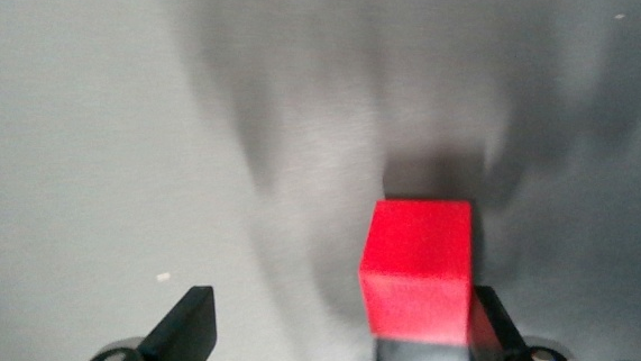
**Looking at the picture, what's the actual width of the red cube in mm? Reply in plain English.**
About 34mm across.

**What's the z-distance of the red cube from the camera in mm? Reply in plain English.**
Its depth is about 133mm.

